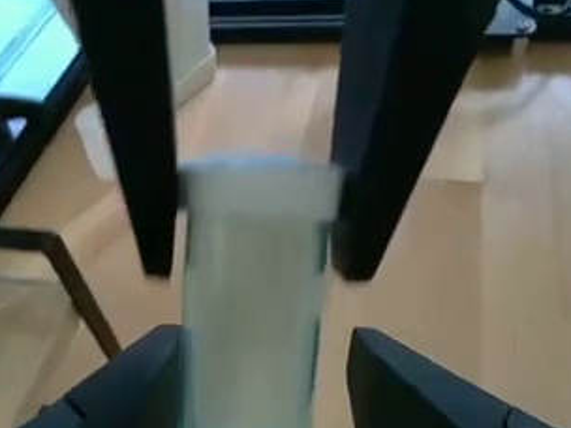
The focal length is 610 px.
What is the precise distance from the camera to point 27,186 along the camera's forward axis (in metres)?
0.526

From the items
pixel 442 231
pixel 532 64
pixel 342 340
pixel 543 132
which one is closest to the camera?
pixel 342 340

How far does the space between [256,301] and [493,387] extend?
0.307 m

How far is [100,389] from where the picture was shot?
0.073 metres

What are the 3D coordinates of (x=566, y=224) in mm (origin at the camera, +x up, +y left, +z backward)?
(-8, -191, -442)

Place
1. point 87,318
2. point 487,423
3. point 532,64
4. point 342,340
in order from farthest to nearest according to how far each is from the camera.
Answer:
1. point 532,64
2. point 342,340
3. point 87,318
4. point 487,423

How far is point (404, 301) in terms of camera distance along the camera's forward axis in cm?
40.7

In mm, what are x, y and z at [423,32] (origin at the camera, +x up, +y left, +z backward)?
(23, -17, -81)

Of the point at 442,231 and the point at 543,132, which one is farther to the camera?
the point at 543,132

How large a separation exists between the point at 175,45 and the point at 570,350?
39.7cm

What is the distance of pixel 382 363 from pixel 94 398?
40 millimetres

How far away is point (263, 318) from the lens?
0.094 m

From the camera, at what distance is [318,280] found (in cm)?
9.5

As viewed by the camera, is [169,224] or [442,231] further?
[442,231]

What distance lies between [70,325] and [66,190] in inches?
11.87

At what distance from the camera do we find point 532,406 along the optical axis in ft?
1.151

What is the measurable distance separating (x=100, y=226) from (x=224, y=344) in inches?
16.26

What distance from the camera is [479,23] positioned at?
3.21 inches

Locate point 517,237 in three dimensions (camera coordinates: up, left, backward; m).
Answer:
(-0.017, -0.157, -0.438)

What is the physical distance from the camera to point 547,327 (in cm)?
38.6

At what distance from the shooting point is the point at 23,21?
2663mm

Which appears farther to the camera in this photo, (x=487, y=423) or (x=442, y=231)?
(x=442, y=231)
